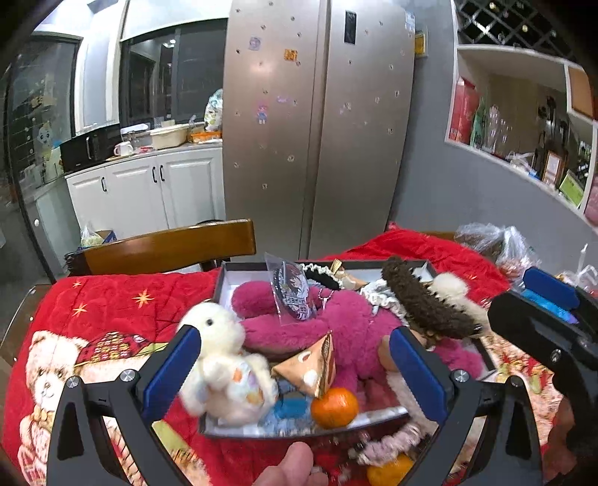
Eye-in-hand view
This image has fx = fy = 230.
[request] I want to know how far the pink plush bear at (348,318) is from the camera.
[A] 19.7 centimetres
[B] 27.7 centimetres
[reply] [A]
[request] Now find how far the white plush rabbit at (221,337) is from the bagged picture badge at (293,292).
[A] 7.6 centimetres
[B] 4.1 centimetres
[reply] [A]
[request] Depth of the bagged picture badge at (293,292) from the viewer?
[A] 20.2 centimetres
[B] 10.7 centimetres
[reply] [A]
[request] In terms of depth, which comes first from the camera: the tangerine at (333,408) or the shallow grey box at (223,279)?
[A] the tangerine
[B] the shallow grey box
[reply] [A]
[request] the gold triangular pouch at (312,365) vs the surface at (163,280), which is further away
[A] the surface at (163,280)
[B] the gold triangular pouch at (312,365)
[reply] [A]
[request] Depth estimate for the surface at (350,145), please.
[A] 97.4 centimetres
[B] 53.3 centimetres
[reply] [A]
